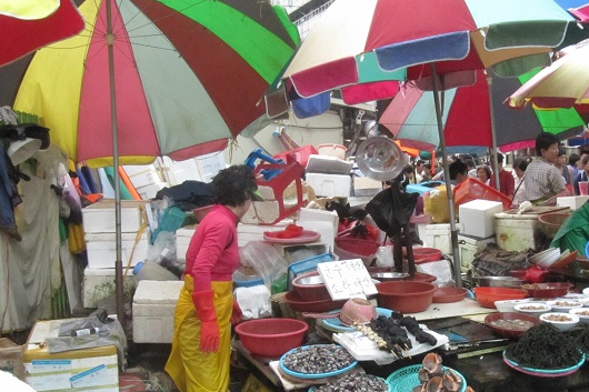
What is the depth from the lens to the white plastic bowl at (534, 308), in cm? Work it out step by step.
Opposite edges: (513, 308), (551, 308)
Actual span across the line of sight ≈ 29.8 cm
Apparent span = 551 − 513 = 38 px
Focal length ≈ 690 px
Distance from the camera = focal length × actual span / apparent span = 690 × 29.8 / 38 = 541.1 cm
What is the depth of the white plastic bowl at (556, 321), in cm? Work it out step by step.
Opposite edges: (539, 318), (578, 323)
Actual span across the line of sight ≈ 29.1 cm
Apparent span = √((578 − 539)² + (323 − 318)²) = 39 px
Distance from the camera = focal length × actual span / apparent span = 690 × 29.1 / 39 = 514.8 cm
